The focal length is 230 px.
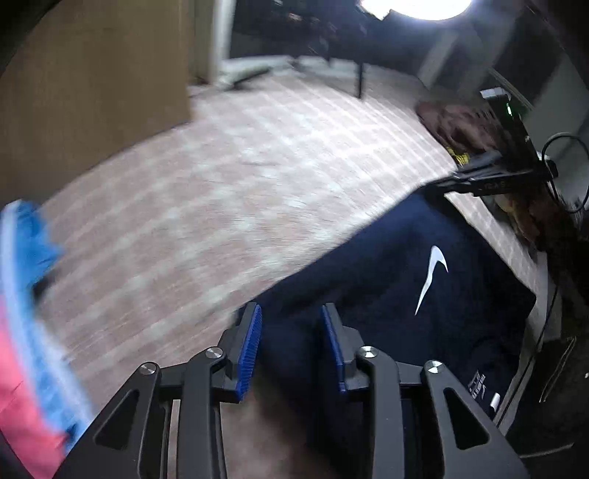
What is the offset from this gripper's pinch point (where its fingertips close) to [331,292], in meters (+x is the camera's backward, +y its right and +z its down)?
(-0.017, 0.027, -0.006)

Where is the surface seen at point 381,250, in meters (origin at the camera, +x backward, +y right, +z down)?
(-0.169, 0.071, 0.001)

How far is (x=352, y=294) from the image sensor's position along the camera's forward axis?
0.493 feet

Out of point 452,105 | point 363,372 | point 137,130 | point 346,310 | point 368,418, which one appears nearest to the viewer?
point 368,418

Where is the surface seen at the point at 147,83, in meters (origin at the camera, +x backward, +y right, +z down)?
(-0.165, -0.167, -0.190)

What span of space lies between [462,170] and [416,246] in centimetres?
11.5

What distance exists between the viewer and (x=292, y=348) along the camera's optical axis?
12.6 cm

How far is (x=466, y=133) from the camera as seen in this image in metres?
0.312

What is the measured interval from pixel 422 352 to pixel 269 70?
1.749 feet

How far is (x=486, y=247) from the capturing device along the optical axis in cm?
19.0

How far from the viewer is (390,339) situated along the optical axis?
5.56 inches

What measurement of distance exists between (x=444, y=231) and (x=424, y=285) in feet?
0.241

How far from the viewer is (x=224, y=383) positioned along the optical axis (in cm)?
6.3

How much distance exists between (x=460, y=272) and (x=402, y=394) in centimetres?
17.5

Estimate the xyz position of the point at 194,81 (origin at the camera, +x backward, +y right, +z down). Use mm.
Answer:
(-295, -176, -301)

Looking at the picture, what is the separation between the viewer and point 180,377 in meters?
0.064

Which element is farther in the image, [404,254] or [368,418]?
[404,254]

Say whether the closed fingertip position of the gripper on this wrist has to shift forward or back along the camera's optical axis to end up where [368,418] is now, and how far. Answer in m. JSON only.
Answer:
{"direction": "back", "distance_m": 0.084}

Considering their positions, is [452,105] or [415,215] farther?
[452,105]

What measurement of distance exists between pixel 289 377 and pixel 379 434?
0.090m

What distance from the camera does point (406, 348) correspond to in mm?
140

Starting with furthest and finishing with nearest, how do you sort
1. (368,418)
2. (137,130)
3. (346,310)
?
(137,130)
(346,310)
(368,418)

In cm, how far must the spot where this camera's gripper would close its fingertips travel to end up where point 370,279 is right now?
6.5

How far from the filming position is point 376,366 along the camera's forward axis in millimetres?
66

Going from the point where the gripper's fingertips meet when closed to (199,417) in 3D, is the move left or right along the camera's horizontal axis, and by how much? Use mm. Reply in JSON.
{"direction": "left", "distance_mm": 24}

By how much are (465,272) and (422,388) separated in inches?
7.07
